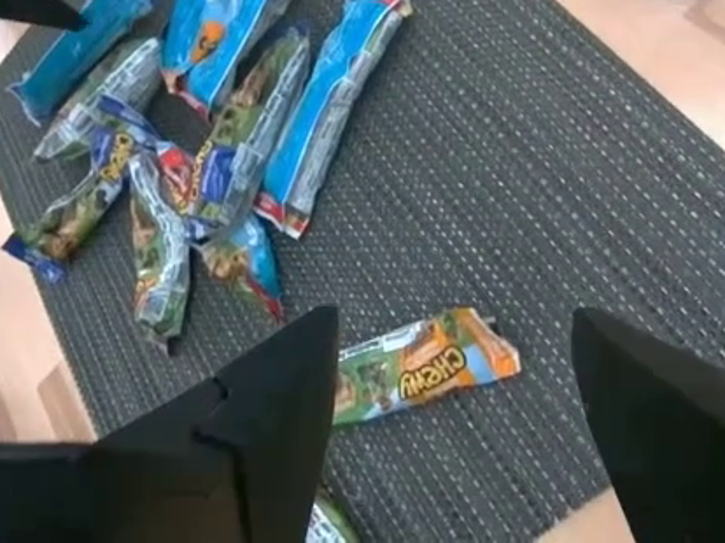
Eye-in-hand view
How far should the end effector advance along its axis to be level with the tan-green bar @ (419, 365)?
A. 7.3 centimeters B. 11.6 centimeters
B
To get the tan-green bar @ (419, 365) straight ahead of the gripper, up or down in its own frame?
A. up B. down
B
